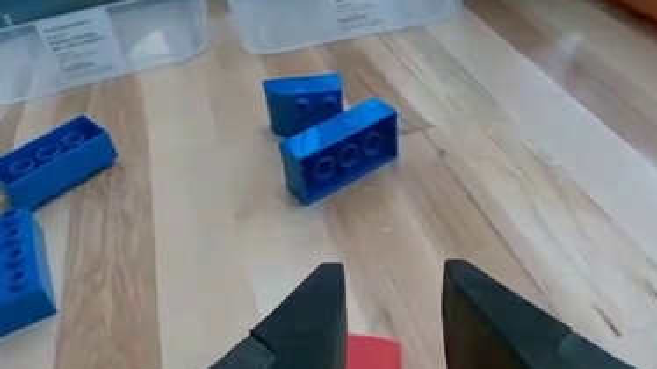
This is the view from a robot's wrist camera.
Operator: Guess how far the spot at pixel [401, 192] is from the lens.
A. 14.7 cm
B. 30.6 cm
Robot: B
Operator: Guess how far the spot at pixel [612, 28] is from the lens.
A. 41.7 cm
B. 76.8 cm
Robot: A
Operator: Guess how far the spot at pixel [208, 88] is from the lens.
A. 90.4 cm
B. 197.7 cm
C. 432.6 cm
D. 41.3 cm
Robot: D
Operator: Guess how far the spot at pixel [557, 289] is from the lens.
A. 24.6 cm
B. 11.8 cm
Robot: A
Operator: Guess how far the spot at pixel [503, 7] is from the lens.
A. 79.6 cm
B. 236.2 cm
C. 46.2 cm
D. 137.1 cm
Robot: C
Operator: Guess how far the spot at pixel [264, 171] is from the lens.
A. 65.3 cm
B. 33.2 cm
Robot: B
